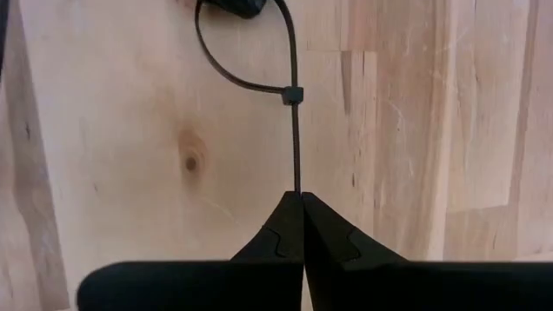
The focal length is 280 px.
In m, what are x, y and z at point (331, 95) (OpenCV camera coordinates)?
(0.024, -0.027, 0.125)

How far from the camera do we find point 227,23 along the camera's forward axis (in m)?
0.11

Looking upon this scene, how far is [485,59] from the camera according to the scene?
0.14 meters

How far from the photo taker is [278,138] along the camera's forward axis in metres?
0.12

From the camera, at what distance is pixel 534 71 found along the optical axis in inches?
5.95

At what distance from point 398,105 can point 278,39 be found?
0.212 feet

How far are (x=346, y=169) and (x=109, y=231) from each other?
104 millimetres

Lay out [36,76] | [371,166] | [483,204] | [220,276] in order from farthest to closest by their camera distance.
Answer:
[483,204]
[371,166]
[36,76]
[220,276]

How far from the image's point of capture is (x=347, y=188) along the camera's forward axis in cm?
13.3

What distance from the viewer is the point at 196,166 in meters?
0.12

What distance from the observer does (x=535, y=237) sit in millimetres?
168

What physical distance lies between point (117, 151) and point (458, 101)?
159mm

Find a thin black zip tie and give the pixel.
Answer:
[295,139]

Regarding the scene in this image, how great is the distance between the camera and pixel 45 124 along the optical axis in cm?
10.0

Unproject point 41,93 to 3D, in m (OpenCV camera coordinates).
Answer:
(-0.083, -0.022, 0.099)

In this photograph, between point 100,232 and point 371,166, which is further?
point 371,166

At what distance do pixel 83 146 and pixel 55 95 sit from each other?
0.02 m

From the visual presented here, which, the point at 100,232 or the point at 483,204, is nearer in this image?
the point at 100,232
